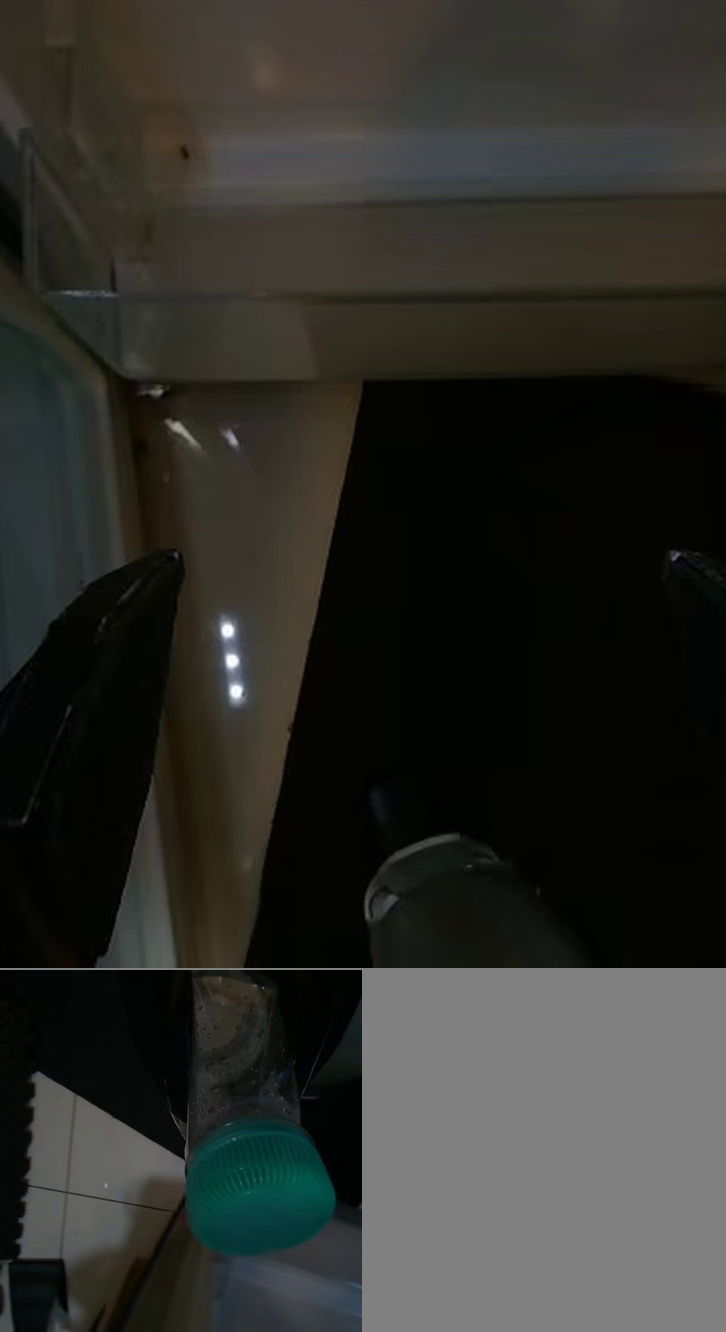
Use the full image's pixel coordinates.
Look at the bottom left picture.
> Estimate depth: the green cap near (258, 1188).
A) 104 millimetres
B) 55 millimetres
B) 55 millimetres
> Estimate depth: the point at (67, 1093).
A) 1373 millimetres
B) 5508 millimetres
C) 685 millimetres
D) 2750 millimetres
C) 685 millimetres
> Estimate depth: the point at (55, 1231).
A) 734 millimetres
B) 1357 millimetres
A) 734 millimetres
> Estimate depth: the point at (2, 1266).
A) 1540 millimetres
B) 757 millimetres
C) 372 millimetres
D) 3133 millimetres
B) 757 millimetres
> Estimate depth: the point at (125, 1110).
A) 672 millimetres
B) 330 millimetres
A) 672 millimetres
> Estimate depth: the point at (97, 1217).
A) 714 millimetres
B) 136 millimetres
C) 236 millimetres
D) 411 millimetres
A) 714 millimetres
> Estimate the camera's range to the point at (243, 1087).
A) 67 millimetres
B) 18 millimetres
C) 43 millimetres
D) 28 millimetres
A) 67 millimetres
